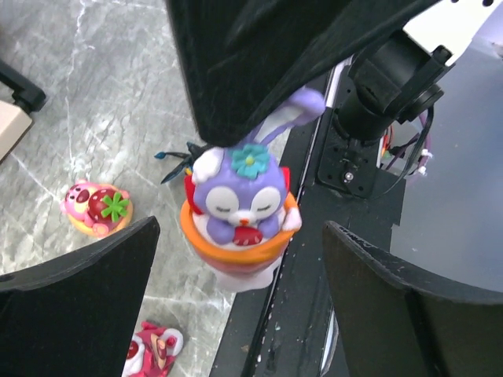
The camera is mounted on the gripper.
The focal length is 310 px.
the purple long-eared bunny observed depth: 0.110 m
